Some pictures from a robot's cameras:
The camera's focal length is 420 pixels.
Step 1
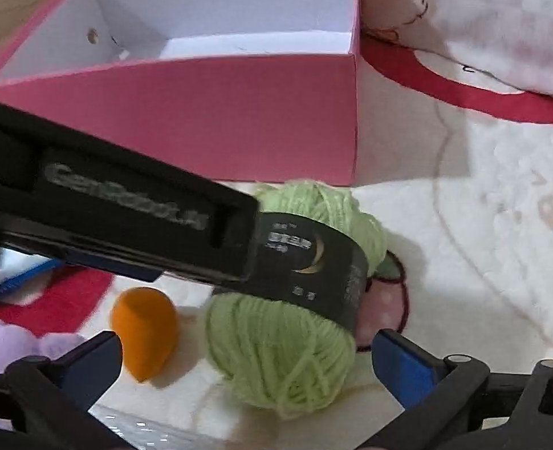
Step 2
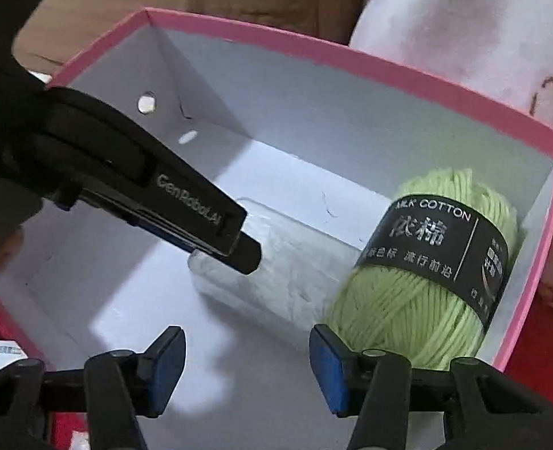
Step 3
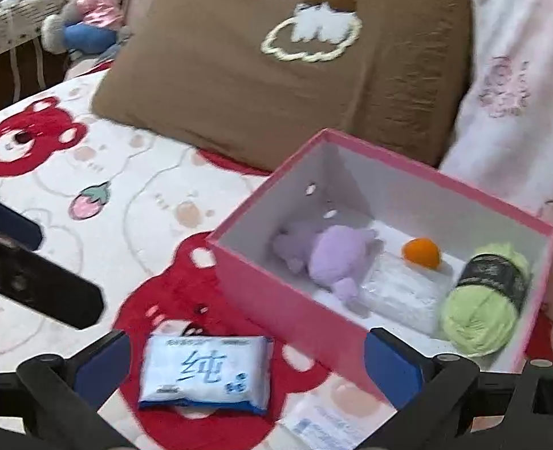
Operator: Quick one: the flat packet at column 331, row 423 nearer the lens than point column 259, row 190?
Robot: Yep
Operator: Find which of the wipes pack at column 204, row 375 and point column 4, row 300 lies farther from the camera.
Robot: point column 4, row 300
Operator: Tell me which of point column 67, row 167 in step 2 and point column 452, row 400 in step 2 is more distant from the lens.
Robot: point column 67, row 167 in step 2
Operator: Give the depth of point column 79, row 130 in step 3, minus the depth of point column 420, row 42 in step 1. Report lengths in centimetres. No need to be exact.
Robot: 36
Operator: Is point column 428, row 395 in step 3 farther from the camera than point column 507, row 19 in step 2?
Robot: Nope
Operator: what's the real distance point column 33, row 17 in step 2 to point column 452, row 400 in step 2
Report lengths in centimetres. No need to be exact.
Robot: 56
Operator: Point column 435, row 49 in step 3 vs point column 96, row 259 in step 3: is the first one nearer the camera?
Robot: Yep
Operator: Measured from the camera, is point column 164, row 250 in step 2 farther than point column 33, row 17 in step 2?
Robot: Nope
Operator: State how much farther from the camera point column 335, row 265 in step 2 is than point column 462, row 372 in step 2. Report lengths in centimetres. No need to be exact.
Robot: 14
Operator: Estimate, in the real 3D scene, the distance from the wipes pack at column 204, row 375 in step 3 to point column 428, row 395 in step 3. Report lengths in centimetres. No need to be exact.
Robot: 33
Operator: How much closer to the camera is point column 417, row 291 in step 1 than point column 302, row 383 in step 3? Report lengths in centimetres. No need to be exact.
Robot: 15
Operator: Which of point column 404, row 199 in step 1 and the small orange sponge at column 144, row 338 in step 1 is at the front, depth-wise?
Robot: small orange sponge at column 144, row 338 in step 1
